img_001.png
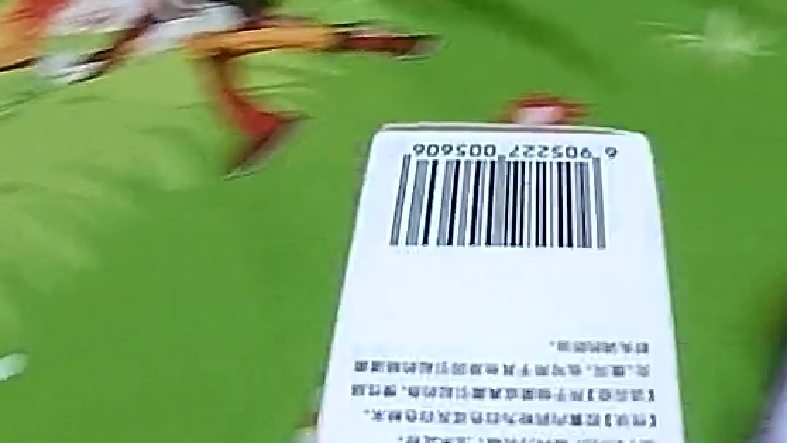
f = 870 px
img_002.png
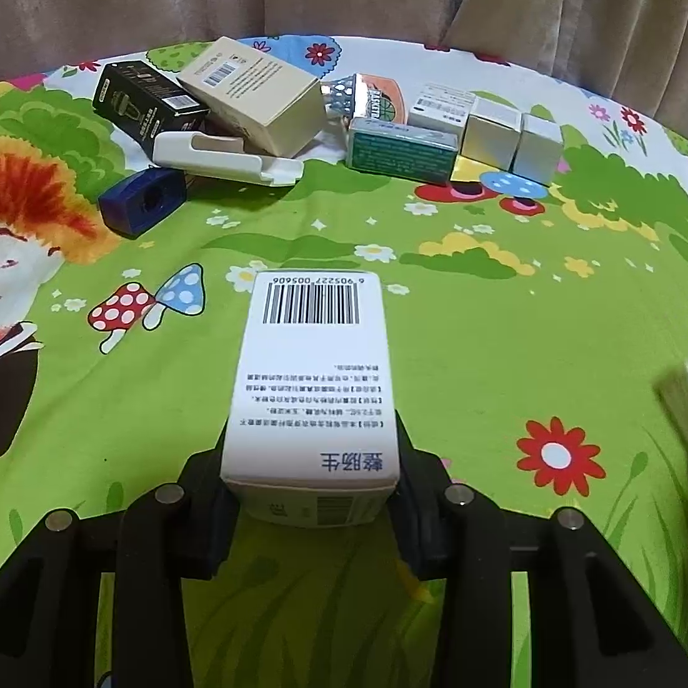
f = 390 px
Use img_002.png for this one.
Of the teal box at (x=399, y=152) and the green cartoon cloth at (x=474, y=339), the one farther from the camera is the teal box.
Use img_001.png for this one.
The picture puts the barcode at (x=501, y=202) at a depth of 11 centimetres.
